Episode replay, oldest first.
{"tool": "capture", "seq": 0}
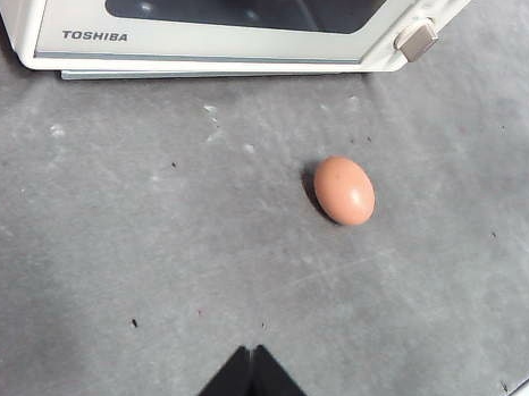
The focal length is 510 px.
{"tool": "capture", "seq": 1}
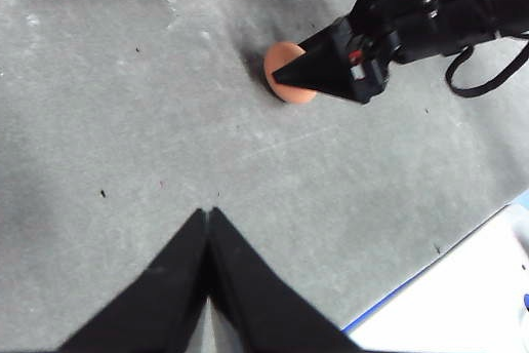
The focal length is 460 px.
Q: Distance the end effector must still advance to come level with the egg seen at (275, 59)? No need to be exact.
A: 30cm in the pointing direction.
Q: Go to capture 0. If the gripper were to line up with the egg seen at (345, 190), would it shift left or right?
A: Right, that's it.
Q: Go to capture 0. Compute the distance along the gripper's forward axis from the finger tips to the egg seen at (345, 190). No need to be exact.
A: Approximately 29cm.
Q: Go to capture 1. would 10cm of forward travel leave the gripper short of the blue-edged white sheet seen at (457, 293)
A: Yes.
